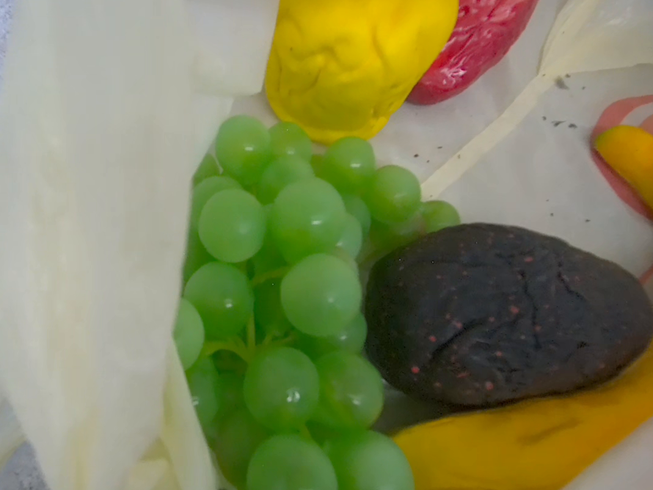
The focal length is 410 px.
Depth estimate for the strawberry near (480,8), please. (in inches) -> About 7.6 in.
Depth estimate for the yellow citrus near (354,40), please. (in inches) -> About 5.8 in.
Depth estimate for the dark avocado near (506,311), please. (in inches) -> About 5.2 in.
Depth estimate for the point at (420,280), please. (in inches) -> About 5.3 in.
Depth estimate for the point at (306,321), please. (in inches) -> About 3.9 in.
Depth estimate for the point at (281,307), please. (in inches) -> About 4.4 in.
